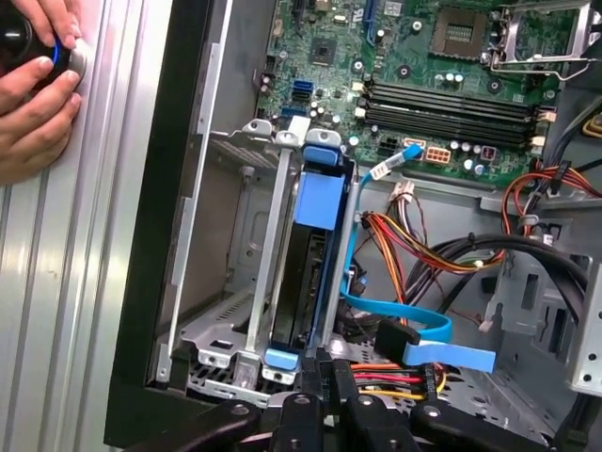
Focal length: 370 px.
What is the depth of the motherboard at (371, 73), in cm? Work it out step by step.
True span ≈ 24.3 cm
Endpoints: (267, 56), (553, 104)
Span in the image = √((553 - 267)² + (104 - 56)²) = 290 px
Distance from the camera = focal length · true span / span in the image = 370 · 24.3 / 290 = 31.0 cm
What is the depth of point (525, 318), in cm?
27.2
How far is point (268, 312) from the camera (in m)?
0.203
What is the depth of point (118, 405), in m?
0.188
